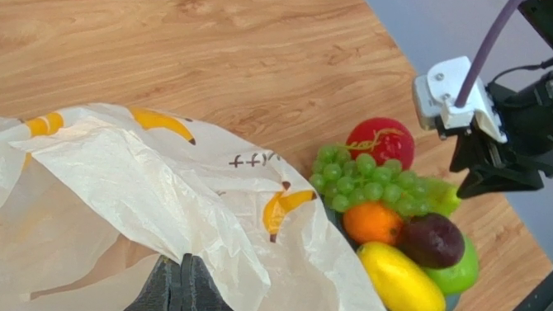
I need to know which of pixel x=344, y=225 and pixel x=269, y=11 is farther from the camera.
Pixel x=269, y=11
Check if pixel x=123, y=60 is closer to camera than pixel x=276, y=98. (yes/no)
Yes
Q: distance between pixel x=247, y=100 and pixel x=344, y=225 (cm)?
Around 19.6 centimeters
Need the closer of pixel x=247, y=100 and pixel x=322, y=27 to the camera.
Pixel x=247, y=100
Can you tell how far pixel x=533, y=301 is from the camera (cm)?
Around 80.5 centimeters
